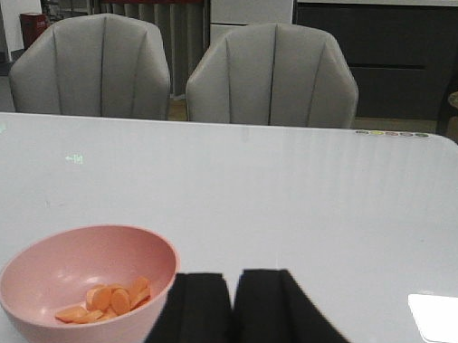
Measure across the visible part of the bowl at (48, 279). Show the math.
Real span ≈ 13.1 cm
Opposite edges: (9, 318), (178, 262)
Span in pixels = √((178 − 9)² + (318 − 262)²) = 178 px
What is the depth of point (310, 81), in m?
1.279
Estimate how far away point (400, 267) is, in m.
0.462
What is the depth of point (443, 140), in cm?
83.8
